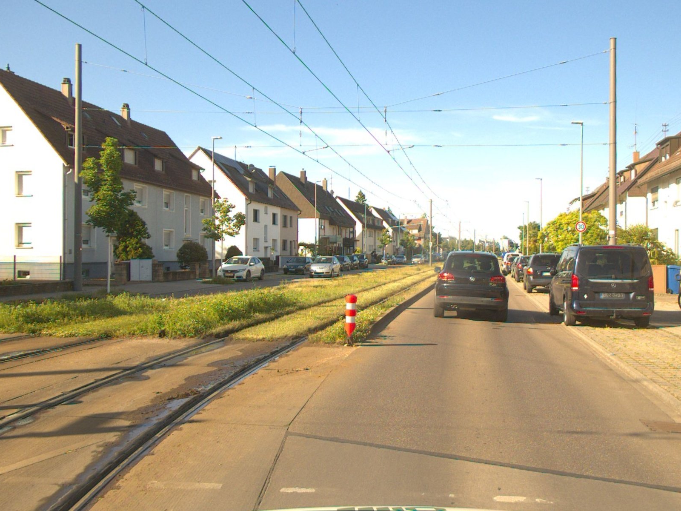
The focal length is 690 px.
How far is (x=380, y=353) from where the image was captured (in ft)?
35.4

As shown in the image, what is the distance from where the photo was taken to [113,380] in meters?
8.25

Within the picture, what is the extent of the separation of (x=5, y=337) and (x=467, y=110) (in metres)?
20.7

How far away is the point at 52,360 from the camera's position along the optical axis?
31.9ft

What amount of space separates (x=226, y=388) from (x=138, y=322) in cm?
699

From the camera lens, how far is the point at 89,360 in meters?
9.84

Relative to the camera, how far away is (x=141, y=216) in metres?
47.9

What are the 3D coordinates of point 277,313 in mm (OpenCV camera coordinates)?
(-1512, 1319, 16580)

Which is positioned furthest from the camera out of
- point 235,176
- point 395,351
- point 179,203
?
point 235,176

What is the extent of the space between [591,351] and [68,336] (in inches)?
366

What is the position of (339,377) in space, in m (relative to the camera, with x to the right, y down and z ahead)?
(-0.02, 1.44, 8.53)

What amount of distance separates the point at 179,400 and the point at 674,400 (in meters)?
5.52

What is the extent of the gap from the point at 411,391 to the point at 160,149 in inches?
2084

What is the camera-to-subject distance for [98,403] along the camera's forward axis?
692cm

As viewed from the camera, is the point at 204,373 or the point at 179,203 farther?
the point at 179,203

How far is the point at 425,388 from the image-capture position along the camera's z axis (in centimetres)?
806

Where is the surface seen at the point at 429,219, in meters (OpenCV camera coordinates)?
(9.77, -3.74, 75.57)

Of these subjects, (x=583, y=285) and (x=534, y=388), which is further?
(x=583, y=285)

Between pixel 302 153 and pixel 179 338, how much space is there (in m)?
17.8

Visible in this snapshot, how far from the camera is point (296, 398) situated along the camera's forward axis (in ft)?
24.1

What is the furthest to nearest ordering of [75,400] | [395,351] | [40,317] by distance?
[40,317] > [395,351] > [75,400]

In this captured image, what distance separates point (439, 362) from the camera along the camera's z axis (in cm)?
1006

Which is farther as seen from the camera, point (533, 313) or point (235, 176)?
point (235, 176)
